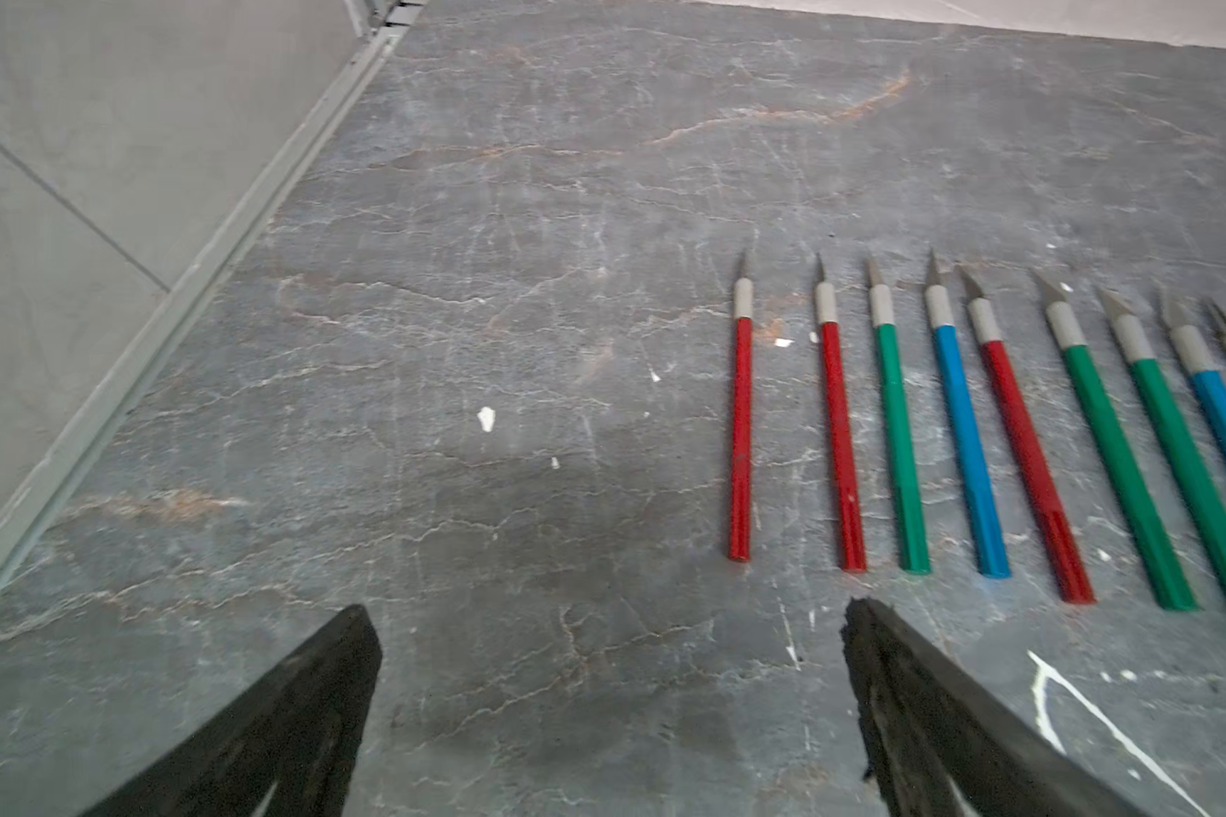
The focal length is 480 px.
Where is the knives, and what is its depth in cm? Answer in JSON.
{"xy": [970, 451], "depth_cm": 17.7}
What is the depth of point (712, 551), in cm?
16.7
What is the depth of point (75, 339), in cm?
24.4
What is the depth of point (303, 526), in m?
0.174
